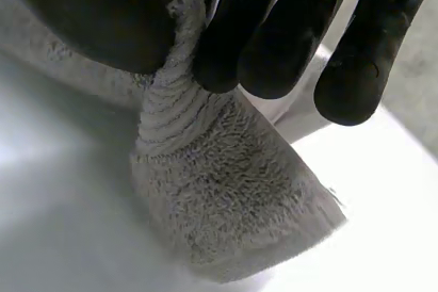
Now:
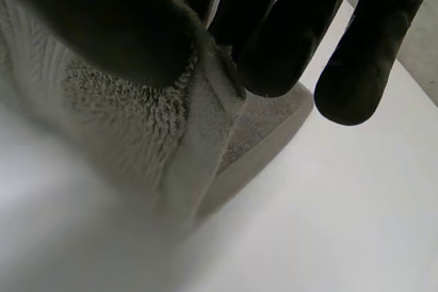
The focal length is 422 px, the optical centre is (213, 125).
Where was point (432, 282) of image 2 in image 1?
out of view
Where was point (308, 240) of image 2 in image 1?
out of view
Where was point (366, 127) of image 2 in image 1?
out of view
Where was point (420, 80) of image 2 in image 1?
out of view
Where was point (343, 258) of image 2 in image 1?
out of view
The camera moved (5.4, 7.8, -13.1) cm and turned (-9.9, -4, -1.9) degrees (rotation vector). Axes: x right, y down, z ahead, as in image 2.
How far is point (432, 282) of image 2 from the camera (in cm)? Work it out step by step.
Match in image 1: out of view, so can't triangulate
Depth ≈ 39.3 cm
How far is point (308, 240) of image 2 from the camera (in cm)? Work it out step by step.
Match in image 1: out of view, so can't triangulate
Depth ≈ 32.1 cm
